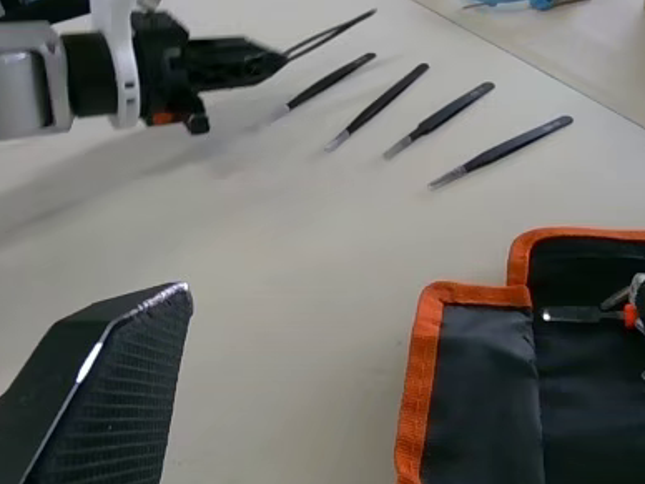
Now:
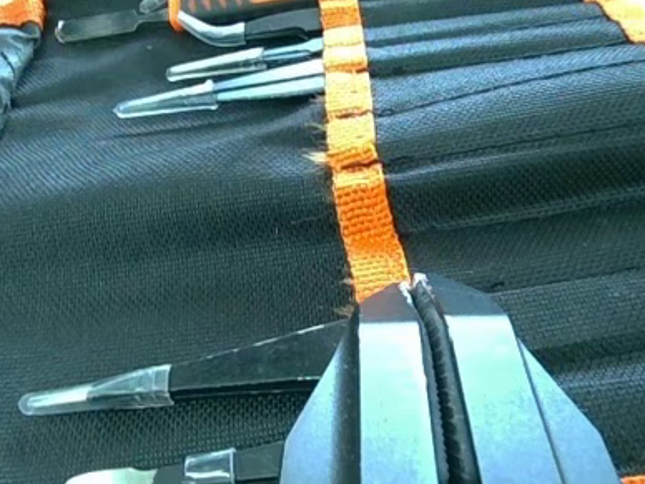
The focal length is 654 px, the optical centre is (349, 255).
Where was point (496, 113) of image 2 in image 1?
out of view
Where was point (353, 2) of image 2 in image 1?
out of view
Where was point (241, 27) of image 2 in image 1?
out of view
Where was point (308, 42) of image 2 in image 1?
out of view
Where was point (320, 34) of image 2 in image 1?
out of view
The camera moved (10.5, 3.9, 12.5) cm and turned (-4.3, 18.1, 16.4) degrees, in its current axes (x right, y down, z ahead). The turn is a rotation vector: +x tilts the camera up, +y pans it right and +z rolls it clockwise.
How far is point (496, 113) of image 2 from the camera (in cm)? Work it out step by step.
In image 1: out of view, so can't triangulate
Depth ~ 13.1 cm
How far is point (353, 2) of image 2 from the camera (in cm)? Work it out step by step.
In image 1: out of view, so can't triangulate
Depth ~ 17.9 cm
